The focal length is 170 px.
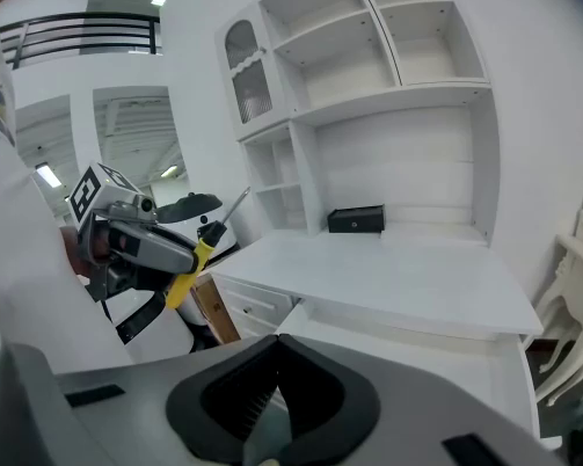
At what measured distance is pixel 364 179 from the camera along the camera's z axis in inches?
31.50

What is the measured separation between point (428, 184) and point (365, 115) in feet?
1.334

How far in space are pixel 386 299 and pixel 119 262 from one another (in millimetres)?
475

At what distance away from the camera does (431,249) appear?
496mm

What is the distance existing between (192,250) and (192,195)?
101.8 centimetres

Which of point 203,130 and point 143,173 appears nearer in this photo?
point 203,130

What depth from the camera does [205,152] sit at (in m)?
1.338

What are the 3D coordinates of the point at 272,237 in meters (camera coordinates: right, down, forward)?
(-0.096, 0.020, 0.906)

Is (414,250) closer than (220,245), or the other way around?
(414,250)

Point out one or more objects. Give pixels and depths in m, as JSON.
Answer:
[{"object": "screwdriver", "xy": [180, 289], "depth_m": 0.164}, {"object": "drawer", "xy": [418, 352], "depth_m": 0.309}]

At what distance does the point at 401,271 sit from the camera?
430 millimetres

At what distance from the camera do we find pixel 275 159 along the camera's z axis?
989mm

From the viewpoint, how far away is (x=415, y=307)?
305mm

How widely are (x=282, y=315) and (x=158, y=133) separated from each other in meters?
3.903

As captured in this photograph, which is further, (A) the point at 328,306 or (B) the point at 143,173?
(B) the point at 143,173

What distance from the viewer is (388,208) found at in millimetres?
780

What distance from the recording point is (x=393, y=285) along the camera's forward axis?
1.271 ft

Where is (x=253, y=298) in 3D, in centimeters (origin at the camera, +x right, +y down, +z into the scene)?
(-12.9, 22.1, 55.8)
